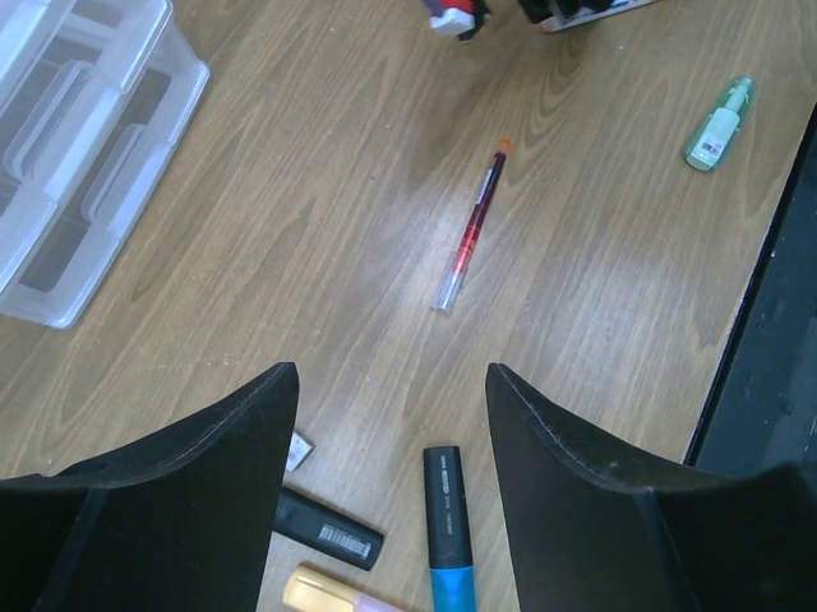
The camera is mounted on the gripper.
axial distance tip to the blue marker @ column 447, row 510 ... 0.024 m
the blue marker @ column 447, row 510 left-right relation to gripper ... Right
